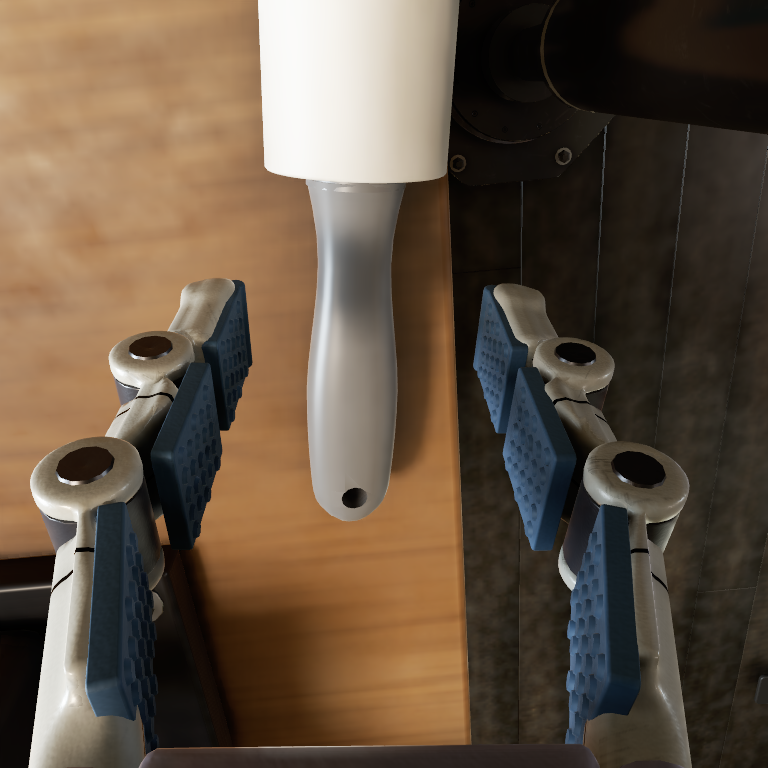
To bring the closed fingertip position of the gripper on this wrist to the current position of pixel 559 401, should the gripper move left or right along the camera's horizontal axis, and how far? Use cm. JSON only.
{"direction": "right", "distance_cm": 3.4}

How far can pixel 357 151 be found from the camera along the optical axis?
16.0 cm

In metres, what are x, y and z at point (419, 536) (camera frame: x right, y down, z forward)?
(0.015, 0.065, 0.275)

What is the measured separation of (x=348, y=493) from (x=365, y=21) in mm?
149

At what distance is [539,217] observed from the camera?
1094mm

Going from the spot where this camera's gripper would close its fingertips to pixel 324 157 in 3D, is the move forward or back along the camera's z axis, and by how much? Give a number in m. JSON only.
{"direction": "forward", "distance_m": 0.021}

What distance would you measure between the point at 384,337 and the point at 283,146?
0.210 ft

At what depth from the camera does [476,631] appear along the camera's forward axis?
4.896 feet

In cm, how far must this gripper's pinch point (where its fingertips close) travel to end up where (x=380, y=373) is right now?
6.5

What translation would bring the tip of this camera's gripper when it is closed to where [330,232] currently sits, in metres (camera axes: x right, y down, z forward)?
(-0.011, -0.039, 0.045)

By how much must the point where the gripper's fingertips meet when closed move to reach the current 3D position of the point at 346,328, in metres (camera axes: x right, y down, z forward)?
(-0.007, -0.012, 0.056)

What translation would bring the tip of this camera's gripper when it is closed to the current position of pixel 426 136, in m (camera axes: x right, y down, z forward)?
(0.015, -0.059, 0.026)

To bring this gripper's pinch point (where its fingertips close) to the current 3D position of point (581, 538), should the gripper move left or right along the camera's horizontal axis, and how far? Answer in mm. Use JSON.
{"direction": "right", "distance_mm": 35}

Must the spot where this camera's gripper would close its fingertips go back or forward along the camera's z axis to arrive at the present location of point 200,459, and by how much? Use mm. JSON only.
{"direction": "back", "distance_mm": 28}

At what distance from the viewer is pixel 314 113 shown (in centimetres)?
15.8

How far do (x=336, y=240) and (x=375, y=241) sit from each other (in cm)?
1.1

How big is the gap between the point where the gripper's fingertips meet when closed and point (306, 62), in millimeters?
75

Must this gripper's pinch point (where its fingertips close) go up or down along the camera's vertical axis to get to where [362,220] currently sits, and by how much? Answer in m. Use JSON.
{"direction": "up", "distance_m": 0.041}

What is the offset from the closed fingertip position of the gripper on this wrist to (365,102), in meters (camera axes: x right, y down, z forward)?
(0.000, -0.063, 0.015)

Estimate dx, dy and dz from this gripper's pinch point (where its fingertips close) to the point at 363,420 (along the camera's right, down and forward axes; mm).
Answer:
(-2, 17, 69)
